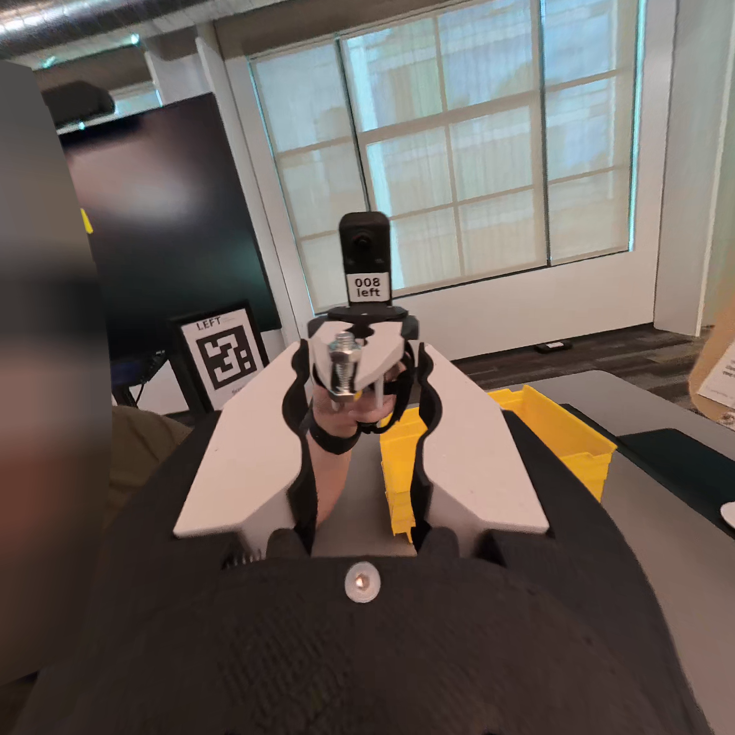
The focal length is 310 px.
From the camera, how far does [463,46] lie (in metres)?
2.407

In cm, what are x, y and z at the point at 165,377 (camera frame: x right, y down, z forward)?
(-172.8, 8.7, 264.3)

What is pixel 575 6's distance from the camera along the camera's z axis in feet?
7.639

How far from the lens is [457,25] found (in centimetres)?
236.8

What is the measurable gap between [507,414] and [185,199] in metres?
1.659

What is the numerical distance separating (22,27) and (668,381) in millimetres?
4448

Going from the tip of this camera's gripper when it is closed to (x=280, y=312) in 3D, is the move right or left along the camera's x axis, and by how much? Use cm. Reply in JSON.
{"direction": "left", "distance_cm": 78.4}

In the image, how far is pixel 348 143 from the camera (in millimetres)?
2617

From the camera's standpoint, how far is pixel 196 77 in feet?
7.332

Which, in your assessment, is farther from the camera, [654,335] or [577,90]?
[654,335]

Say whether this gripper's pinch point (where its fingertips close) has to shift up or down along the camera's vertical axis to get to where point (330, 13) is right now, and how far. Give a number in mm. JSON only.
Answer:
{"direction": "up", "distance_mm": 2581}

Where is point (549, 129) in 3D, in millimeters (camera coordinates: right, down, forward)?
(1513, -1978, 2563)

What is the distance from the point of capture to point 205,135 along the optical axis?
1.260 m

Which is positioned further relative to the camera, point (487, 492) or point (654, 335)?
point (654, 335)

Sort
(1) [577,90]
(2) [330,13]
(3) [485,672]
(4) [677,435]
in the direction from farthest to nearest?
(1) [577,90]
(2) [330,13]
(4) [677,435]
(3) [485,672]

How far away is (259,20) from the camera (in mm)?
2239

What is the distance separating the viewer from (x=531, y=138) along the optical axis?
2.585 meters

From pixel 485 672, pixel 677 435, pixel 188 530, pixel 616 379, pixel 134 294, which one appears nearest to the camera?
pixel 485 672

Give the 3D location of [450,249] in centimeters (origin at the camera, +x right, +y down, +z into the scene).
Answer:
(76.9, -109.3, 286.3)

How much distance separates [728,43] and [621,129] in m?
0.614

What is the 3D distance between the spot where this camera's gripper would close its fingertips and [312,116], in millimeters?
3203

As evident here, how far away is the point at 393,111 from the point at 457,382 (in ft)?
10.629

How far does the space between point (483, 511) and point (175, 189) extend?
1.703 m

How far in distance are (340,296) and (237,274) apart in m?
1.639

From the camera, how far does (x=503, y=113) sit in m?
2.537

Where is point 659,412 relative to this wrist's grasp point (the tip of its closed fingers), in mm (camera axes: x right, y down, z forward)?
(552, 100, 430)

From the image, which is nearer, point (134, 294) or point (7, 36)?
point (134, 294)
